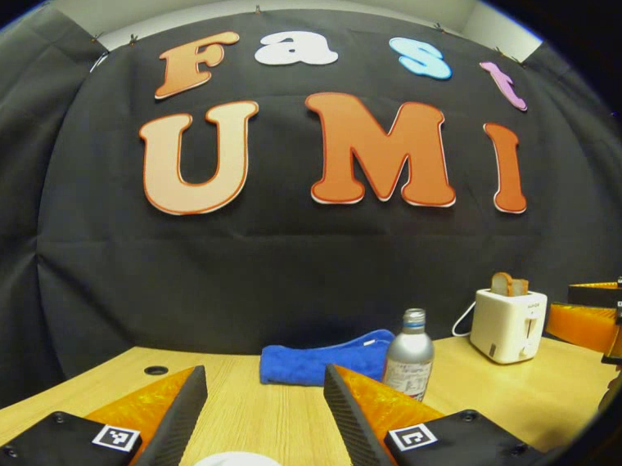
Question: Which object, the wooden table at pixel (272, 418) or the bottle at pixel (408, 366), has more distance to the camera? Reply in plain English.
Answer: The wooden table is the farther one.

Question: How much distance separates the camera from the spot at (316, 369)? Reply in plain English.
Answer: Its depth is about 44.5cm.

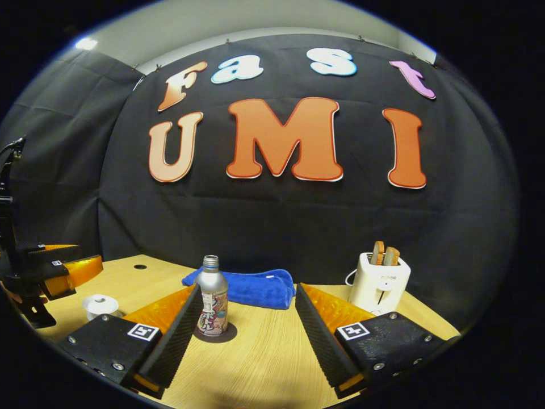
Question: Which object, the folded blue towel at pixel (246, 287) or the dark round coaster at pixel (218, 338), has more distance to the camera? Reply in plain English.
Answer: The folded blue towel is the farther one.

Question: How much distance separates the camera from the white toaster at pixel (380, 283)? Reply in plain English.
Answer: Its depth is about 27.8cm.

